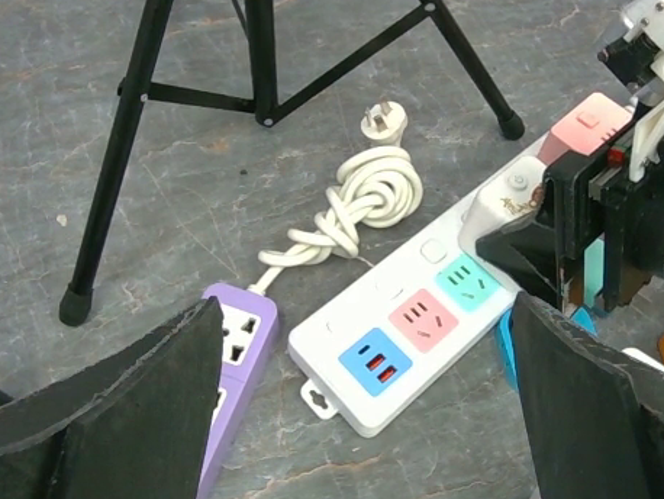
How far does the hand have to reach forward to get level with the white power strip at x=411, y=314 (cm)?
=> 13.5cm
Which direction and how far sideways to align the fingertips with the white power strip at x=411, y=314 (cm)?
=> right: 2.4cm
